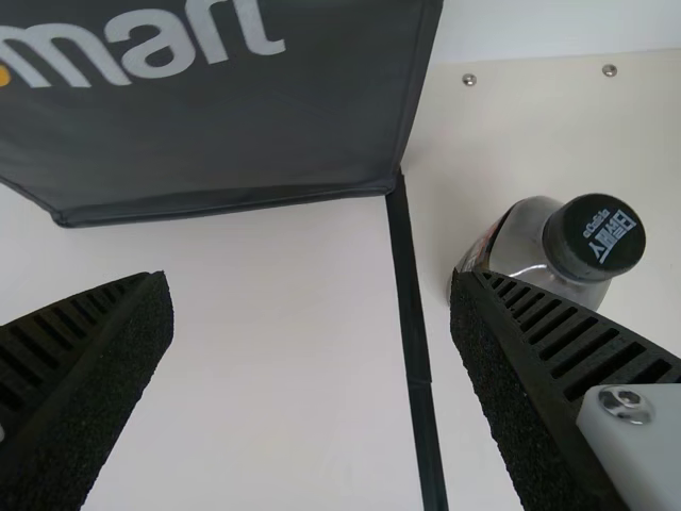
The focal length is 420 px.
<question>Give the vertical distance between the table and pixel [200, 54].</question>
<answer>Approximately 193mm</answer>
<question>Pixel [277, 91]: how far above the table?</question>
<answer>Approximately 157mm</answer>
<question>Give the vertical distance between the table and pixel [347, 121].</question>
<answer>Approximately 118mm</answer>
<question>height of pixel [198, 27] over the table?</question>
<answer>Approximately 207mm</answer>
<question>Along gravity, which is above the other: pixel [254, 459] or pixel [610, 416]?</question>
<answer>Pixel [610, 416]</answer>
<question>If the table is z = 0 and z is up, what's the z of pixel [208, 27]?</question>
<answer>Approximately 206mm</answer>
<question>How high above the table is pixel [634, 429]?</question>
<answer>Approximately 280mm</answer>
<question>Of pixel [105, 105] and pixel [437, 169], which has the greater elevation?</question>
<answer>Pixel [105, 105]</answer>
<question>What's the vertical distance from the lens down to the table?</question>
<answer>Approximately 341mm</answer>
